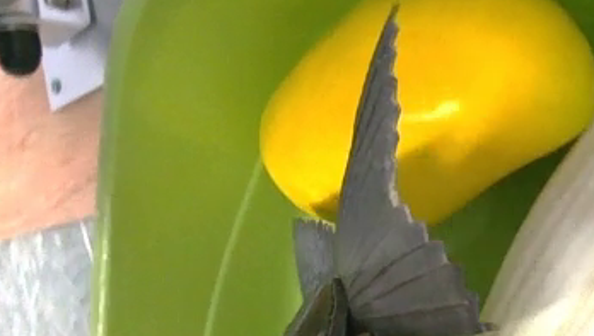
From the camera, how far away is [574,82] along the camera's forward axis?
178mm

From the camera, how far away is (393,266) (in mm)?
119

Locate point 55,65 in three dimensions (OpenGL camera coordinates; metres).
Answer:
(-0.132, 0.056, -0.437)

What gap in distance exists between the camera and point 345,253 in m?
0.135

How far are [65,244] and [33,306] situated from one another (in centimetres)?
7.5

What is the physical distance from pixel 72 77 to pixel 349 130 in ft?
0.873

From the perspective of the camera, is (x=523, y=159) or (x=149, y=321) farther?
(x=149, y=321)

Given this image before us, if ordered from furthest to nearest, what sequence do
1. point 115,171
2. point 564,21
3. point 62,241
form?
point 62,241
point 115,171
point 564,21

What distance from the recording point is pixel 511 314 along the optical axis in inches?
6.73

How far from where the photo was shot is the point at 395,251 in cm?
11.9

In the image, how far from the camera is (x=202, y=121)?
0.245 metres

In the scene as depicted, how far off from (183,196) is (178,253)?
20 mm

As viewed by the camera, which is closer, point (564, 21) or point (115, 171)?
point (564, 21)

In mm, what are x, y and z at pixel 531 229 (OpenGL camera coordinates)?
(55, -14, -169)

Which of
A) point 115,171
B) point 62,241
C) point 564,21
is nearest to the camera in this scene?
point 564,21

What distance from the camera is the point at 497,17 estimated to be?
0.178m

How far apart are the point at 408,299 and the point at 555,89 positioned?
88 millimetres

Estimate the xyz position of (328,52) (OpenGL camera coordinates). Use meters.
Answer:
(0.009, 0.032, -0.207)

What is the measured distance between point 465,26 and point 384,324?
0.092m

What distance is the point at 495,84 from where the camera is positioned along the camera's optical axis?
0.595 ft

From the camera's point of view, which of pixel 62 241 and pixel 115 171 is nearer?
pixel 115 171

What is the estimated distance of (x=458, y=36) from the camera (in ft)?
0.596
